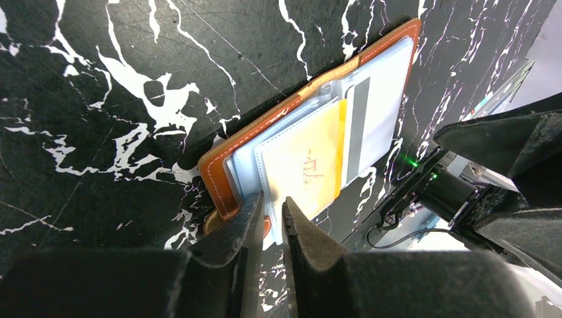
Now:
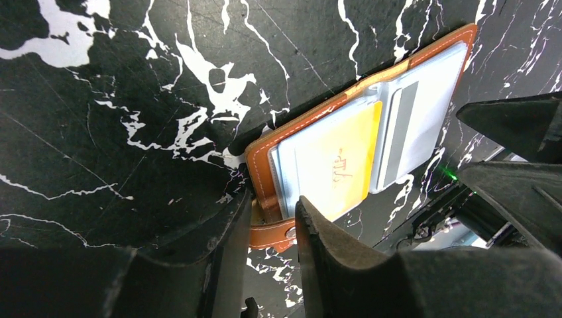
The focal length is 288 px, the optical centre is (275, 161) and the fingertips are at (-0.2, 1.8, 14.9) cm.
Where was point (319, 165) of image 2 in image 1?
[288, 168]
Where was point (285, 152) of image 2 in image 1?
[242, 160]
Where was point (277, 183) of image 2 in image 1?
[236, 192]
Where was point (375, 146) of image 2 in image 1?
[343, 143]
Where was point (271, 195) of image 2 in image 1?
[231, 205]
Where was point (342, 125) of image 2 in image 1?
[308, 126]
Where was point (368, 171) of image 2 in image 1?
[339, 169]
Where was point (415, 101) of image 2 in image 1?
[368, 97]
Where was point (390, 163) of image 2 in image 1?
[351, 159]
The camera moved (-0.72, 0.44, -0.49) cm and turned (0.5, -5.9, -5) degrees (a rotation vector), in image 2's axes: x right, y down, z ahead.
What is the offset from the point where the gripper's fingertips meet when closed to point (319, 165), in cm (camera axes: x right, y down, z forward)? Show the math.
Same point in image 1: (288, 168)
Lens distortion: small
With the camera's turn undone = (288, 168) rotated by (-0.5, 5.9, 5) degrees = (317, 173)
Parallax in y = 173 - 165 = 8 px, too small to triangulate
Depth by eye ~ 15.2 cm
Right of the camera = (x - centre x) * depth / focal length = (319 - 275) * 15.2 / 288 = 2.3 cm
Down from the camera = (y - centre y) * depth / focal length = (165 - 161) * 15.2 / 288 = 0.2 cm
Offset = (right, down, depth) - fingertips = (2.3, 0.2, 15.2) - (-0.2, 1.8, 14.9) = (2.5, -1.6, 0.3) cm
Between the fingers? maybe
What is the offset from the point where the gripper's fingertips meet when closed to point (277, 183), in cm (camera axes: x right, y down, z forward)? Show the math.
Same point in image 1: (236, 192)
Lens distortion: small
With the camera's turn undone = (236, 192) rotated by (-0.5, 5.9, 5) degrees = (263, 192)
Parallax in x = 263 - 277 = -14 px
Pixels from centre = 263 - 275 = -12 px
Depth = (focal length * move right - pixels from centre * move ahead) / parallax = (288 * (-0.72) - (-12) * (-0.49)) / (-14) = (-207.36 - 5.88) / (-14) = -213.24 / (-14) = 15.2 cm
Right of the camera = (x - centre x) * depth / focal length = (277 - 275) * 15.2 / 288 = 0.1 cm
Down from the camera = (y - centre y) * depth / focal length = (183 - 161) * 15.2 / 288 = 1.2 cm
Offset = (right, down, depth) - fingertips = (0.1, 1.2, 15.2) - (-0.2, 1.8, 14.9) = (0.3, -0.6, 0.3) cm
Between the fingers? maybe
